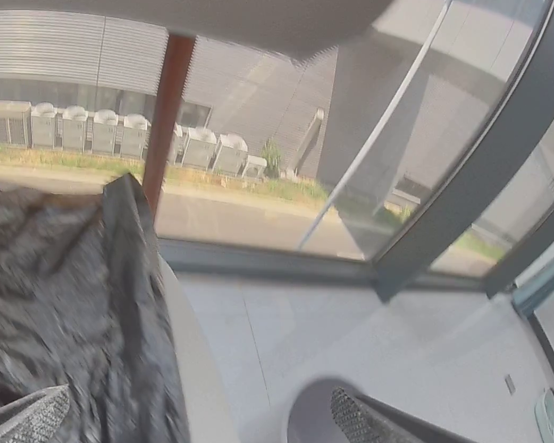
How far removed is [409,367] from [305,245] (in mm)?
603

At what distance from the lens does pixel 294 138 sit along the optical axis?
655mm

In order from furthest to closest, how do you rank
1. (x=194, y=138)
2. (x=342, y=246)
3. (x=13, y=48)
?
(x=342, y=246)
(x=194, y=138)
(x=13, y=48)

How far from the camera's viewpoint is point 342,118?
661mm

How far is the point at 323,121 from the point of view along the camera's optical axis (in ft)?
2.132

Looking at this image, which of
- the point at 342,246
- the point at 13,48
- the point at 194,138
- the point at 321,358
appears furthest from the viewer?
the point at 342,246

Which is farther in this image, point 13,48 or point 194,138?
point 194,138

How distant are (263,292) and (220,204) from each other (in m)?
0.309

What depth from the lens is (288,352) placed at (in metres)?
0.719

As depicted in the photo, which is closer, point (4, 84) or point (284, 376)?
point (4, 84)

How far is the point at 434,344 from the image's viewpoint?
112.7 centimetres

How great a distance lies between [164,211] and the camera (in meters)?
0.659

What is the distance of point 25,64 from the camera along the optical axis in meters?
0.324

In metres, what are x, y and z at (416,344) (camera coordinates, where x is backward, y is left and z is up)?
(-1.053, -0.590, -0.469)

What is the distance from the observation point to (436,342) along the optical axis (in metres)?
1.147

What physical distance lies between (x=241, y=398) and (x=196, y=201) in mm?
490

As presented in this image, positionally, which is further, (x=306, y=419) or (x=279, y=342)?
(x=279, y=342)

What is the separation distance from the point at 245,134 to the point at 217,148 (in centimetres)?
6.9

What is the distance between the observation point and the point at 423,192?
97.9 centimetres

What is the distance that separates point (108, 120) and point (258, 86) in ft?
1.007

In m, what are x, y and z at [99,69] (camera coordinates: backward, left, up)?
(-0.399, 0.294, 0.288)

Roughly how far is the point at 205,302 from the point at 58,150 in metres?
0.521

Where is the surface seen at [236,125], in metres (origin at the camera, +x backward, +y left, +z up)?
(-0.582, 0.079, 0.207)
